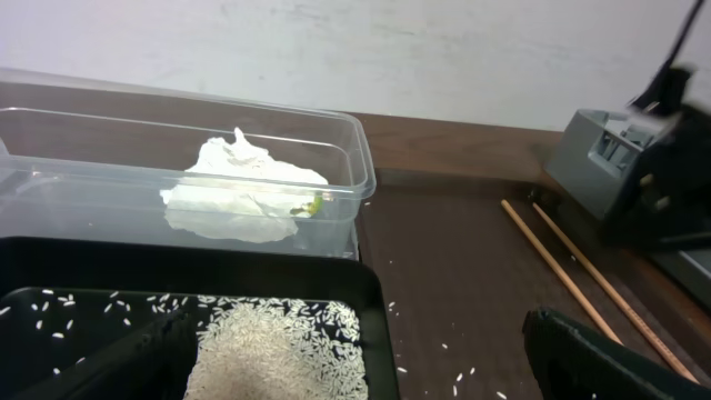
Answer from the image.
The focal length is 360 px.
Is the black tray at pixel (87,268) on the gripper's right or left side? Pretty sure it's left.
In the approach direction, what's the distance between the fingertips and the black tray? Around 133 mm forward.
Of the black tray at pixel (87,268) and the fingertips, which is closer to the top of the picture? The black tray at pixel (87,268) is closer to the top edge than the fingertips.
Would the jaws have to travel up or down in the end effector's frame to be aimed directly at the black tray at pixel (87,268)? Move down.
